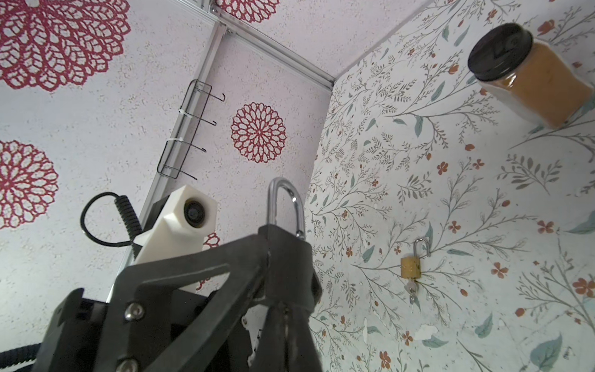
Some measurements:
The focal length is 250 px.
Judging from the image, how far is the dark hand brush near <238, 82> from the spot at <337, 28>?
I can't see the dark hand brush here.
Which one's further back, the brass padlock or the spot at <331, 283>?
the spot at <331, 283>
